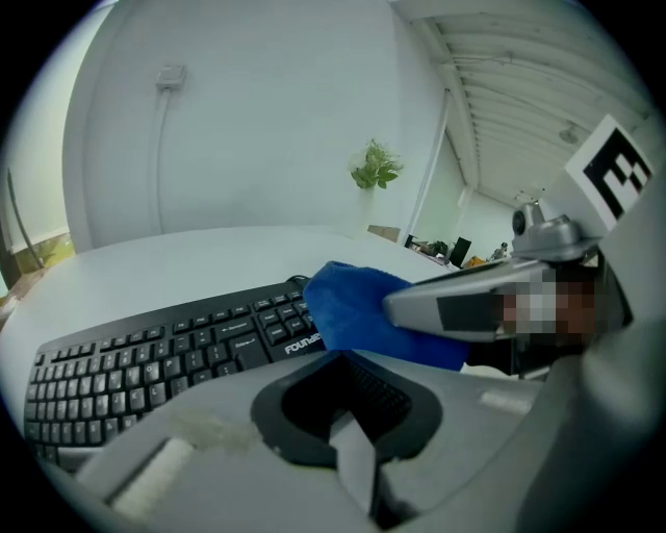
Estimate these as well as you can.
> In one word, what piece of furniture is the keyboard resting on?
Table
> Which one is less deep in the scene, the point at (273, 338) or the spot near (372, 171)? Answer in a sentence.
Of the point at (273, 338) and the spot near (372, 171), the lower depth value goes to the point at (273, 338).
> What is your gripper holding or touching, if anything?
The gripper appears to be touching a blue cloth.
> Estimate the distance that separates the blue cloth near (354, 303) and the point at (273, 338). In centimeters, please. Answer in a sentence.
distance from the blue cloth near (354, 303) to the point at (273, 338) is roughly 7.5 centimeters
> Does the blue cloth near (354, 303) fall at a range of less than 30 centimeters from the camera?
yes
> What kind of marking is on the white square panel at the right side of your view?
It has a black and white blocky marker pattern, like a printed fiducial tag.
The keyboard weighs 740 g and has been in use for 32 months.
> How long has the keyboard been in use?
The keyboard has been in use for 32 months.
